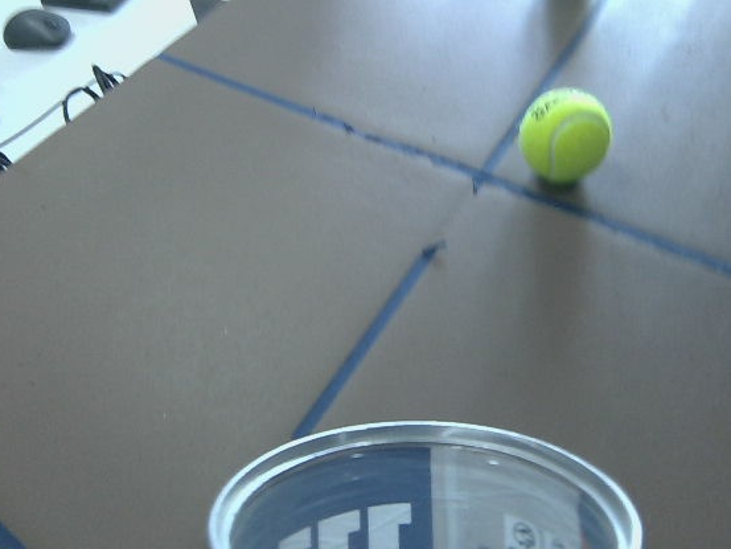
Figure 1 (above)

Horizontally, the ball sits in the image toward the right.
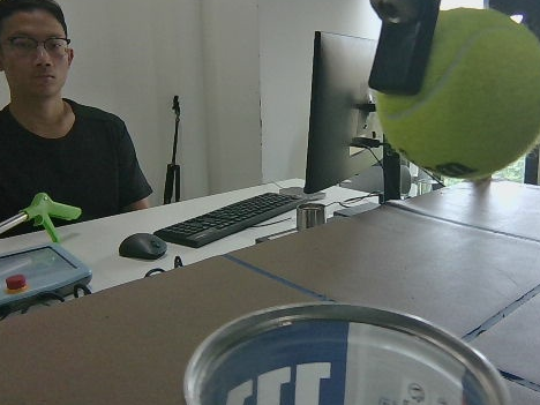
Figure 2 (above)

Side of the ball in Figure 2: right.
